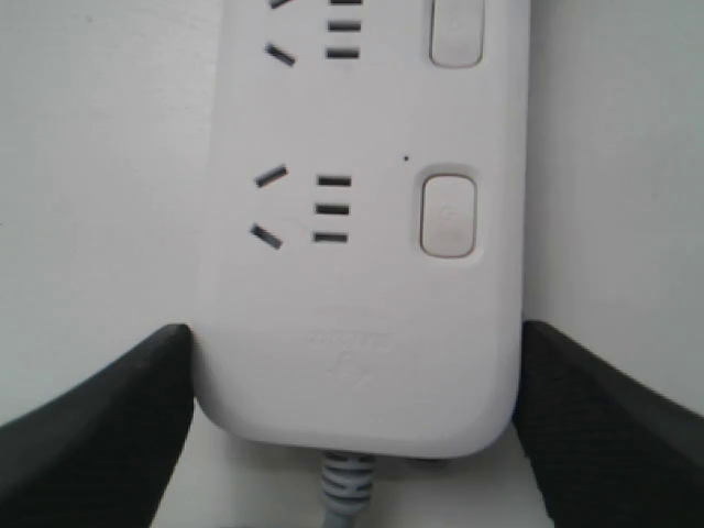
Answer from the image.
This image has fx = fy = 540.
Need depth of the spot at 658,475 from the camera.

6.1 centimetres.

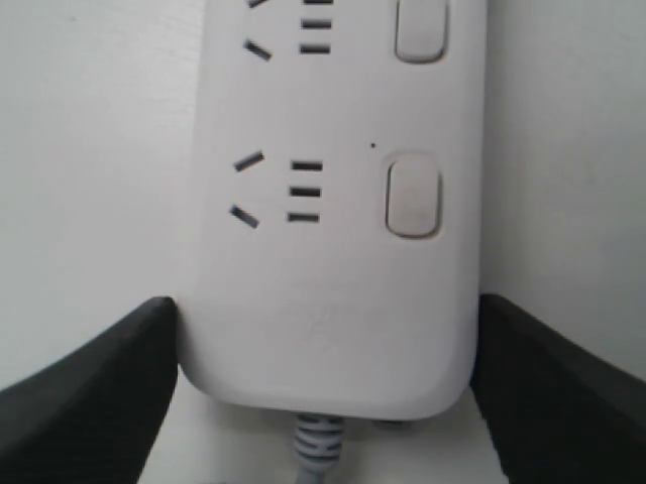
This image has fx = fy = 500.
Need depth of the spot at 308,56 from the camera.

12.2 centimetres.

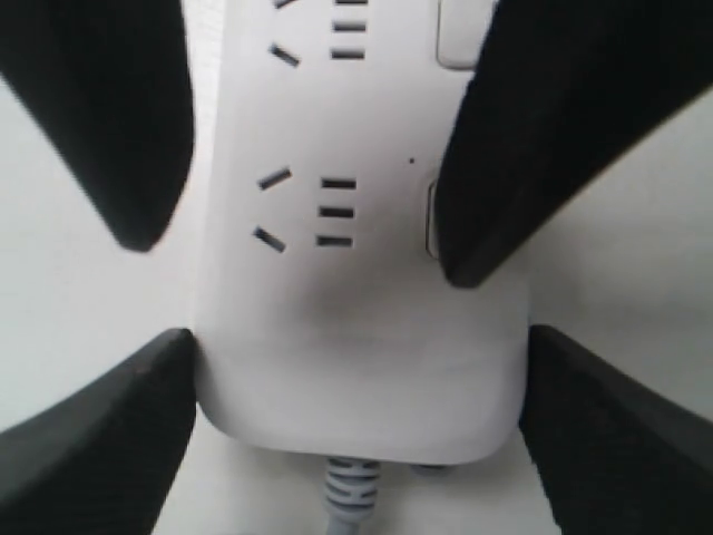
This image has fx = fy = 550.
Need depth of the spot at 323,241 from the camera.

11.5 centimetres.

